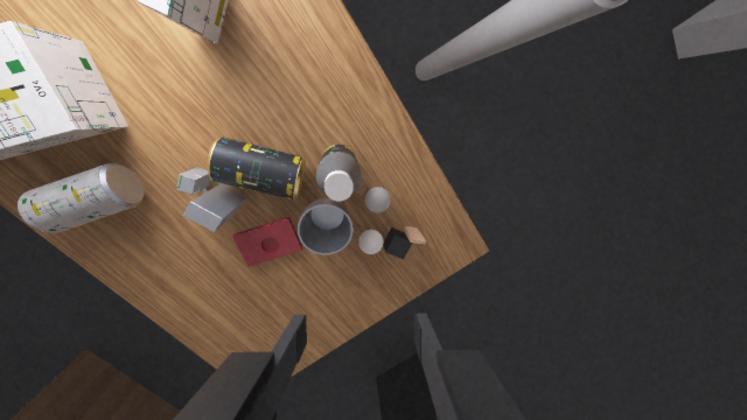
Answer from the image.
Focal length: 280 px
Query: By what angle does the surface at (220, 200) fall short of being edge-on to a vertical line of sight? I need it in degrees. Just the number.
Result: 0
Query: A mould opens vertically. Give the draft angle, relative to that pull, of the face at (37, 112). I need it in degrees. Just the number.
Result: 90
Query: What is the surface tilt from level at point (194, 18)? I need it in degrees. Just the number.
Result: 90
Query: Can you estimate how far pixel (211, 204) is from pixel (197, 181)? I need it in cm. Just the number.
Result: 5
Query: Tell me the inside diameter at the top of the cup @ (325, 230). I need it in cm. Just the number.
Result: 8
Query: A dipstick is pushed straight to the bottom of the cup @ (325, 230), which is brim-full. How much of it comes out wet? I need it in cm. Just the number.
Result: 7
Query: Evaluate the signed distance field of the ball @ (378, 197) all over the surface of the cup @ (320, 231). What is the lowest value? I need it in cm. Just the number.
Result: 3
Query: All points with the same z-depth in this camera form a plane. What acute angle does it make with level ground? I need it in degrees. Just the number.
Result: 20
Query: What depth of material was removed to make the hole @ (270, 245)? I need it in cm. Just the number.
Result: 1
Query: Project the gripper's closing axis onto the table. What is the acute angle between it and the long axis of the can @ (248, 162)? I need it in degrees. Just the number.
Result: 16
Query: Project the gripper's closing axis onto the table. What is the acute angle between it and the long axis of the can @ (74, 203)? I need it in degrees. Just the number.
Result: 18
